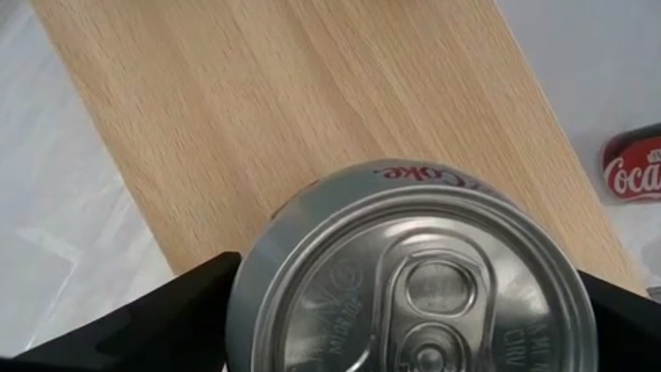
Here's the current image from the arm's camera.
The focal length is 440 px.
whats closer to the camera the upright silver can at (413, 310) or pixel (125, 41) The upright silver can at (413, 310) is in front.
